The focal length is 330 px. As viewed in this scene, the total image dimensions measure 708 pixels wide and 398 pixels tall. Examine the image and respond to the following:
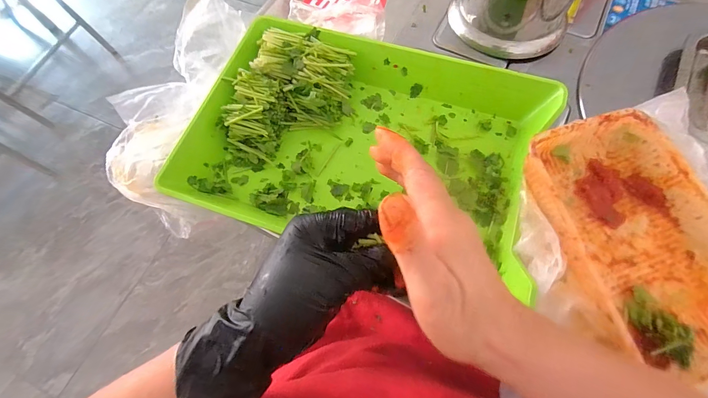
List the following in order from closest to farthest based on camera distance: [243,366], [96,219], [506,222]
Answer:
1. [243,366]
2. [506,222]
3. [96,219]

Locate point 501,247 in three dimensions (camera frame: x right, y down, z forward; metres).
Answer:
(0.139, 0.046, 0.305)

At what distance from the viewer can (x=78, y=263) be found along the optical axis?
1.017m

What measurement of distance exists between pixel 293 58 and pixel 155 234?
3.133 ft

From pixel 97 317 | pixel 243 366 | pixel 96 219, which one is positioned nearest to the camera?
pixel 243 366

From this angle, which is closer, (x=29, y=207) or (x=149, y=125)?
(x=149, y=125)

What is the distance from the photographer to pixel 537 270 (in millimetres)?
270

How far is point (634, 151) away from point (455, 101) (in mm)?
185

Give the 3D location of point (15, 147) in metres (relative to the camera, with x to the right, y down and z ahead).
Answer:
(-1.169, -0.178, 1.144)

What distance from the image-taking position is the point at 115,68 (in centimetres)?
130.3

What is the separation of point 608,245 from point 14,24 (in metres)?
1.991

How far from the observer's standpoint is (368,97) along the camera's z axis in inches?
14.89

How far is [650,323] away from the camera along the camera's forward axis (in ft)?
0.876

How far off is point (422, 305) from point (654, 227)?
289mm

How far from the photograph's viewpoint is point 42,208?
1102 millimetres

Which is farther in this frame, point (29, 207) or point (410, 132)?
point (29, 207)

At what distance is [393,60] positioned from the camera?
0.358 m

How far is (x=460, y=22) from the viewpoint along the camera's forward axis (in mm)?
420

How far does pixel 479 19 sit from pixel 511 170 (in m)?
0.198

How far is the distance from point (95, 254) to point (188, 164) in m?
0.982

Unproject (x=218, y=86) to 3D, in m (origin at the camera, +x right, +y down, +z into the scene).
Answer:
(-0.140, -0.117, 0.338)

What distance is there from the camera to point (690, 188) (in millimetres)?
291

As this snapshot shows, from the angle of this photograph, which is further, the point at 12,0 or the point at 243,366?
the point at 12,0
